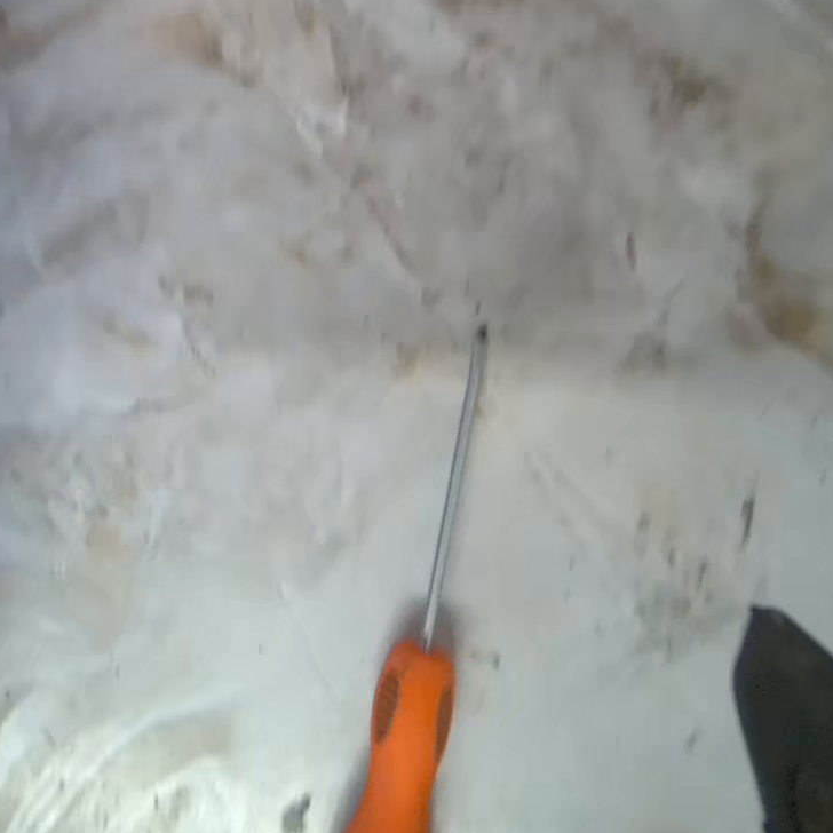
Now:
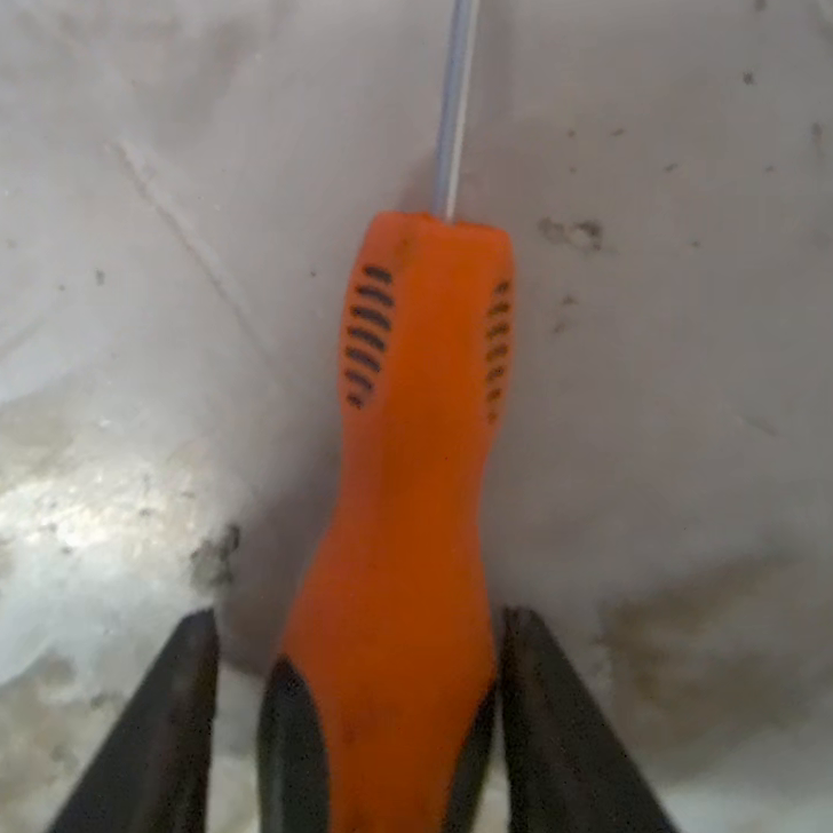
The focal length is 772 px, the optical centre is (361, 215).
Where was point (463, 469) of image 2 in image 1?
[424, 779]
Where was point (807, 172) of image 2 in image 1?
[594, 644]
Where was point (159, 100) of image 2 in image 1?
[300, 566]
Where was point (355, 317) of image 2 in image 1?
[381, 693]
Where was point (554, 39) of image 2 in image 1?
[481, 564]
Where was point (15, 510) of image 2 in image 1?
[197, 772]
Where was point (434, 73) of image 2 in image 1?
[426, 572]
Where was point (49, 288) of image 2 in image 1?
[234, 652]
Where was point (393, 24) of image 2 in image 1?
[409, 547]
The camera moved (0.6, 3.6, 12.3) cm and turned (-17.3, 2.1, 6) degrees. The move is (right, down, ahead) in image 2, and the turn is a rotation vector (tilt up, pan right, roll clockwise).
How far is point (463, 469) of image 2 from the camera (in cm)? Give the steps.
In image 1: (424, 779)
Lens distortion: small, but non-square pixels can throw off triangulation
Depth by eye ≈ 8.1 cm
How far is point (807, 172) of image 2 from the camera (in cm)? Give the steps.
In image 1: (594, 644)
Lens distortion: small, but non-square pixels can throw off triangulation
Depth by eye ≈ 8.7 cm
